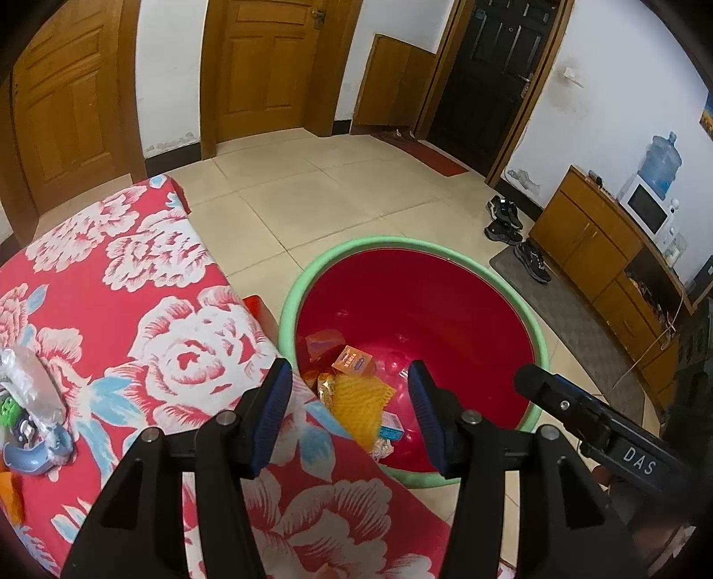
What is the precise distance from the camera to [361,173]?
149.7 cm

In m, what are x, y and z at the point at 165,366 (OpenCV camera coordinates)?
(-0.112, 0.043, 0.132)

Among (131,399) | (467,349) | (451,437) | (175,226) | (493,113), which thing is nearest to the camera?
(451,437)

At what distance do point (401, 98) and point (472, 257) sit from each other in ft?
5.33

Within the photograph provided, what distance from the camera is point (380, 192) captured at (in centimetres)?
140.4

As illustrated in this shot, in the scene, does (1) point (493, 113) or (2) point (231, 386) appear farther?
(1) point (493, 113)

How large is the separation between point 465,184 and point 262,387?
81.94 inches

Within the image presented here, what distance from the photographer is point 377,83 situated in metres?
1.63

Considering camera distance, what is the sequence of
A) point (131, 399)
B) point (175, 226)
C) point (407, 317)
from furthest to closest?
point (407, 317), point (175, 226), point (131, 399)

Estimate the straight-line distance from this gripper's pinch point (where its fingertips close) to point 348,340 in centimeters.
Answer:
28.8

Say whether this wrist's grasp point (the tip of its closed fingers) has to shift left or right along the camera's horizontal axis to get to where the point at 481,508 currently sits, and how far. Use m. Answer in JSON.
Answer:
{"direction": "right", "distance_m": 0.029}

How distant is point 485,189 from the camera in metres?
1.85

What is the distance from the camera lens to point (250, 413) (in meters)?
0.08

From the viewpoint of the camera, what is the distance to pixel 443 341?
0.37 meters

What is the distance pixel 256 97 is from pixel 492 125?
1.84 meters

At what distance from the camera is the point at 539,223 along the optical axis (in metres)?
1.31

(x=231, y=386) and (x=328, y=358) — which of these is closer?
(x=231, y=386)

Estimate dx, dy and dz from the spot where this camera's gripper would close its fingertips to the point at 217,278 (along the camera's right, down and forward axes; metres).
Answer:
(-0.098, -0.047, 0.050)

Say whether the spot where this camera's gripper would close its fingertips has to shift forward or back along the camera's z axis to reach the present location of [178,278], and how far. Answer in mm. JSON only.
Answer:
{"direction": "forward", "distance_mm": 42}

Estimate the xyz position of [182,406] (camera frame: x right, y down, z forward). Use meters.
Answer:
(-0.094, 0.062, 0.121)

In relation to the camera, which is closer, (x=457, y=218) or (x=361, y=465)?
(x=361, y=465)

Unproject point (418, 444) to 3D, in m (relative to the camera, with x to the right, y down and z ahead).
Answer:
(0.096, 0.223, 0.355)

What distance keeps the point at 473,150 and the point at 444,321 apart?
2305mm

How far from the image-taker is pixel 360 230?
1.15 m

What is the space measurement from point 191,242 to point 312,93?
203.6cm

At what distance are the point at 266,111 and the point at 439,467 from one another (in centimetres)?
211.2

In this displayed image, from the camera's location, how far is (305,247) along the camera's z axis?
1.03 m
